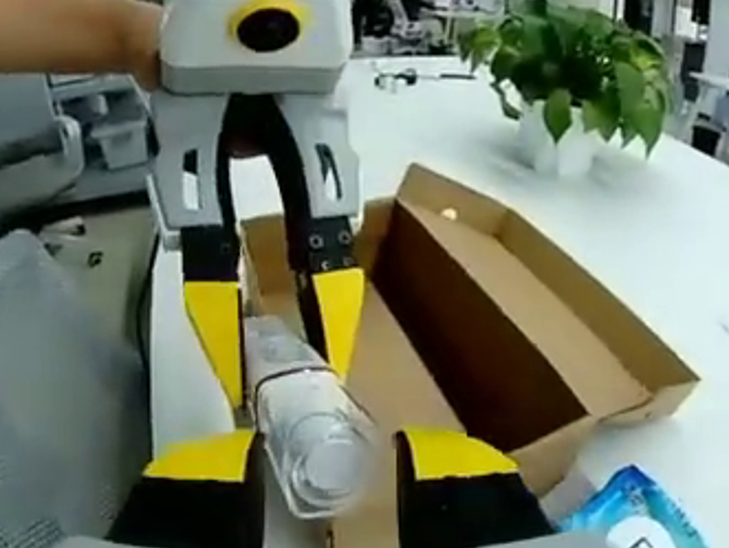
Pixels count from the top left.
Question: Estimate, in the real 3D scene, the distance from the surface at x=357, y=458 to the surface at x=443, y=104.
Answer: 1.113 m

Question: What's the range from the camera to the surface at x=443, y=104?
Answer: 1.100 m

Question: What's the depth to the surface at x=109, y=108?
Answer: 2.233 m

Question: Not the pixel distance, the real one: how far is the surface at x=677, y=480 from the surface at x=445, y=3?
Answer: 6.144 m

